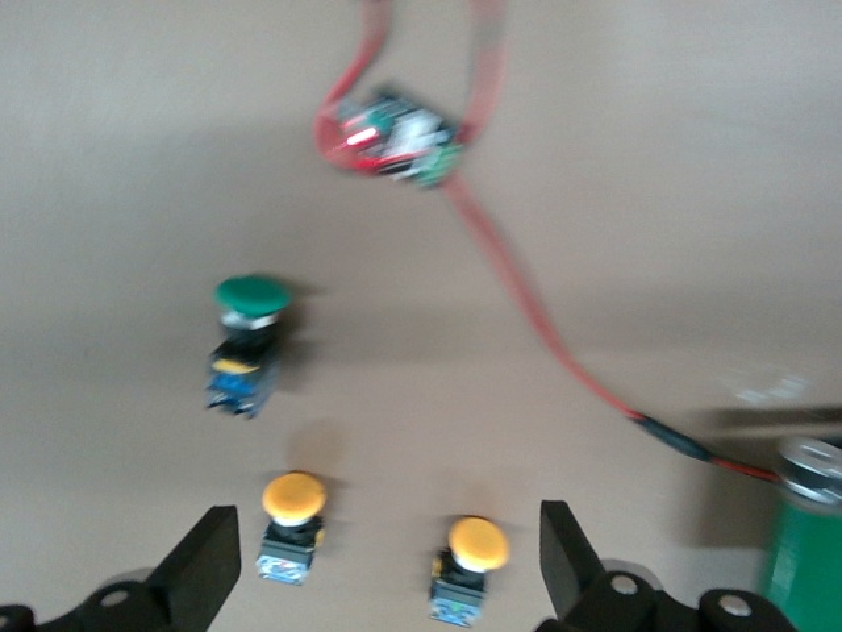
[request] Must the jaws be moved left so they line up with the green-capped button seen at (253, 295)?
(A) No (B) Yes
[reply] (B) Yes
[request] If I want the fingers aimed exactly at the yellow button seen at (478, 540), how do I shift them without going forward?
(A) left: 2 inches, down: 4 inches (B) left: 2 inches, up: 4 inches (C) right: 2 inches, up: 4 inches (D) right: 2 inches, down: 4 inches
[reply] (D) right: 2 inches, down: 4 inches
[request] How far ahead of the fingertips, in the direction they point, is the yellow button seen at (478, 540)?
(A) 4 inches (B) 7 inches
[reply] (B) 7 inches
